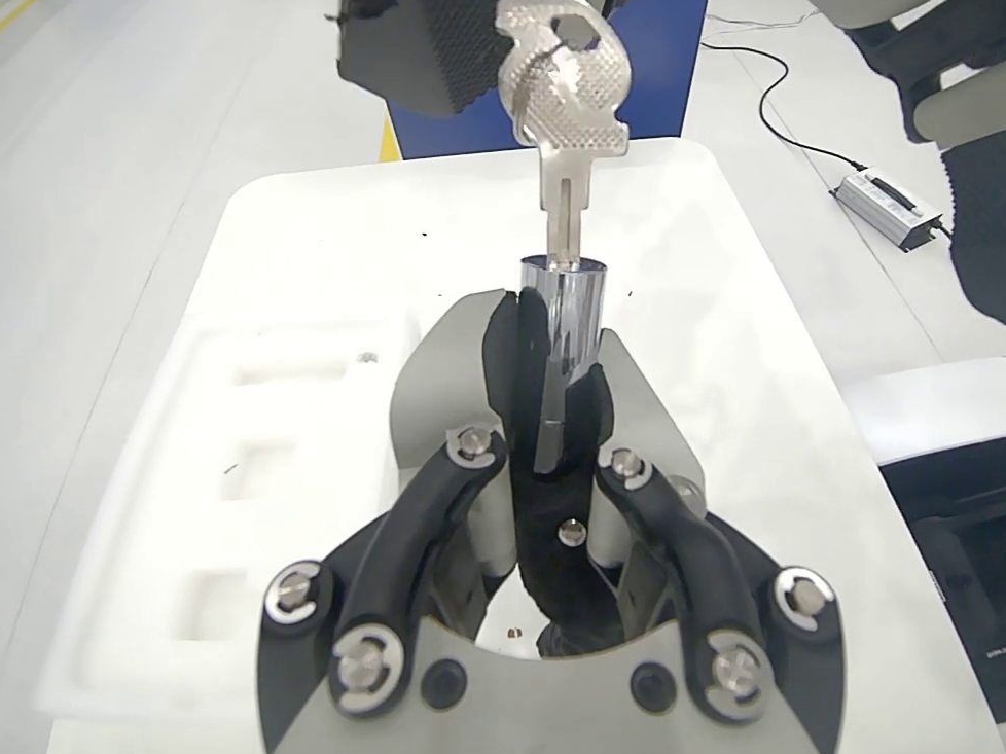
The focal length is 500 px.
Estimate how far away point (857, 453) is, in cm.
38.4
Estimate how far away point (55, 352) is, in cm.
119.5
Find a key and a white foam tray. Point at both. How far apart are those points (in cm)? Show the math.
Key: at (564, 79), depth ~ 9.0 cm
White foam tray: at (257, 453), depth ~ 36.1 cm
Offset across the image ~ 25.9 cm
Depth offset = 36.1 - 9.0 = 27.1 cm
Total distance = sqrt(offset across the image**2 + depth offset**2) = sqrt(25.9**2 + 27.1**2) = 37.5 cm
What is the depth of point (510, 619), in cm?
32.2
